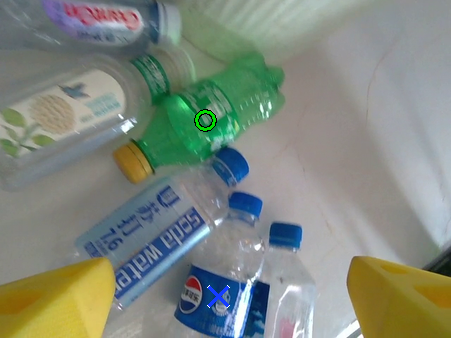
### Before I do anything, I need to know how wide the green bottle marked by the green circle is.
5.2cm

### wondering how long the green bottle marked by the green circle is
15.9cm

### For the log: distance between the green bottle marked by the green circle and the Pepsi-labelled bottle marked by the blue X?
13.0cm

